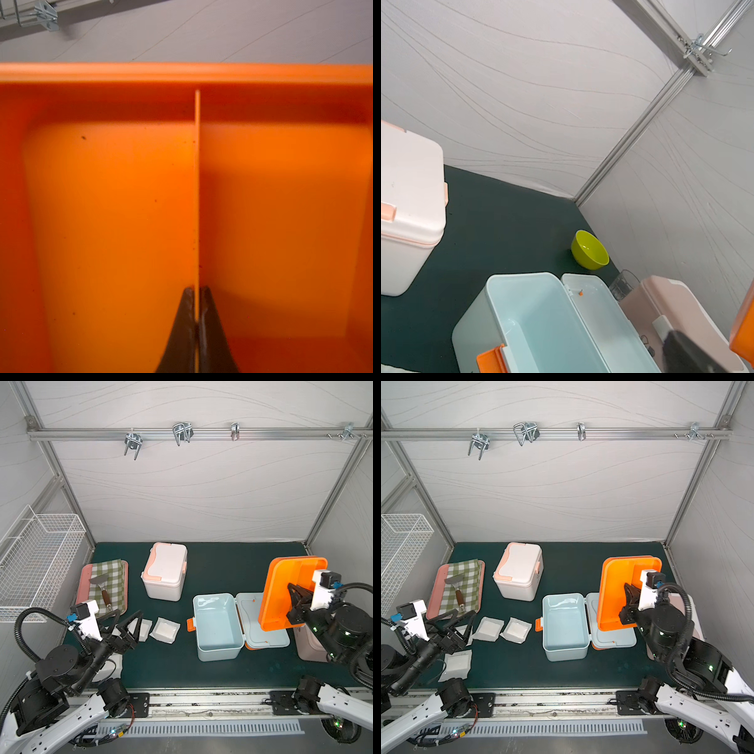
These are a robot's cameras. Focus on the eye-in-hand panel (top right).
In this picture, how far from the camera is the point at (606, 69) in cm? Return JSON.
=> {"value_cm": 84.3}
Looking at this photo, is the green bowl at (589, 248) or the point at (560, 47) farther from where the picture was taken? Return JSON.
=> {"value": "green bowl at (589, 248)"}
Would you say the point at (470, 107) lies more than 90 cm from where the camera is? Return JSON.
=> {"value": false}
